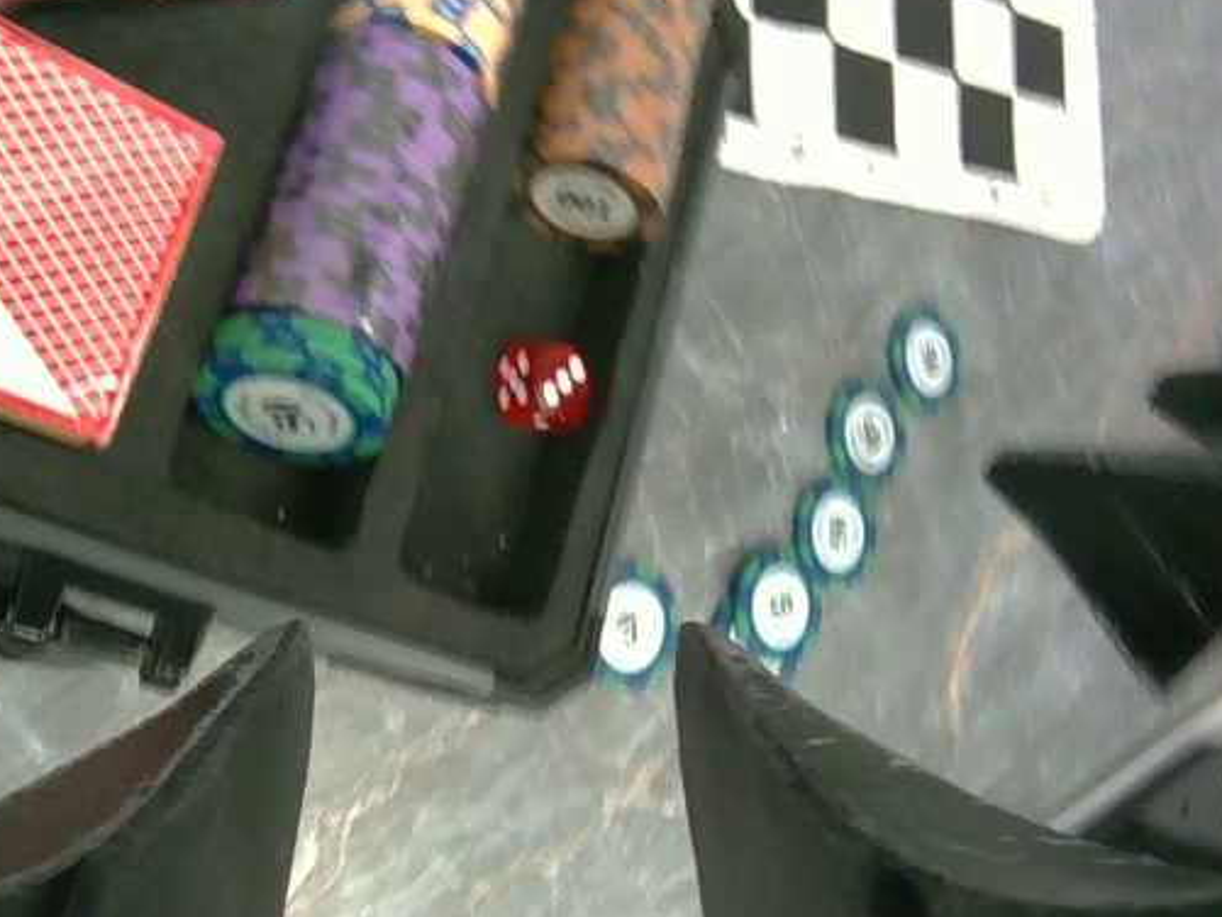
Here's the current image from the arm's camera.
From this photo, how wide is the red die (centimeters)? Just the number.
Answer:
2.3
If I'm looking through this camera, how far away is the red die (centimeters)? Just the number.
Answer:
25.5
